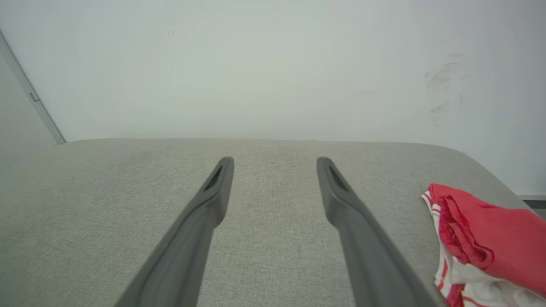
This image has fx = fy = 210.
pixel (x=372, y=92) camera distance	23 inches.
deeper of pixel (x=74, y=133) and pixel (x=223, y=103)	Pixel (x=74, y=133).
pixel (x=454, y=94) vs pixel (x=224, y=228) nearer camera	Pixel (x=224, y=228).
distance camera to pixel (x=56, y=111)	32 inches.
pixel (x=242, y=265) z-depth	9 inches.
